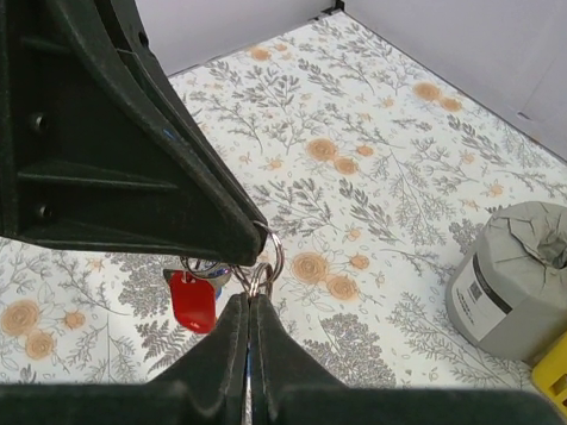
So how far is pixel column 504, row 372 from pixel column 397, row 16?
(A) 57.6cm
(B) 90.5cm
A
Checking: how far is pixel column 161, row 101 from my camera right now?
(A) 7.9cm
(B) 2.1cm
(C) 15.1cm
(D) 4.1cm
C
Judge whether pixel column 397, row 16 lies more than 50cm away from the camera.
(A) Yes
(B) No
A
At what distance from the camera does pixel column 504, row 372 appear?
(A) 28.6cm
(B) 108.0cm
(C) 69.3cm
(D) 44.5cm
D
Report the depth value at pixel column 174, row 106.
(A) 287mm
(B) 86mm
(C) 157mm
C
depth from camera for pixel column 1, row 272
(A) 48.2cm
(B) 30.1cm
A
